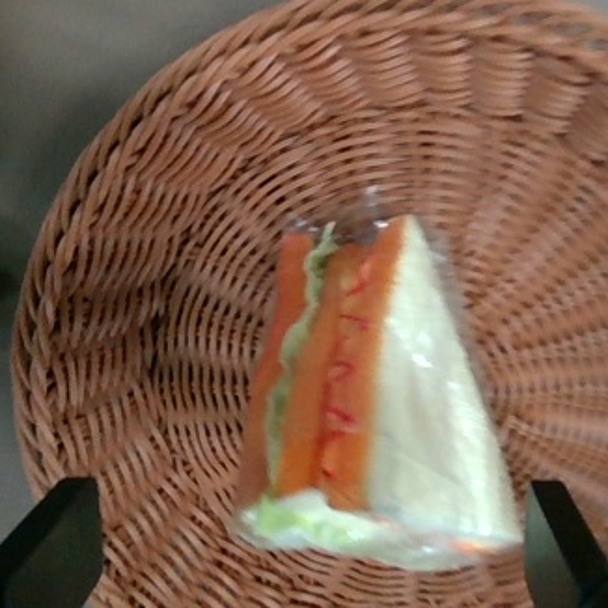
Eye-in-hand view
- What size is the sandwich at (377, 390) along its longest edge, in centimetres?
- approx. 11 cm
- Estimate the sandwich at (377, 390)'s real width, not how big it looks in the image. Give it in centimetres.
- approx. 7 cm
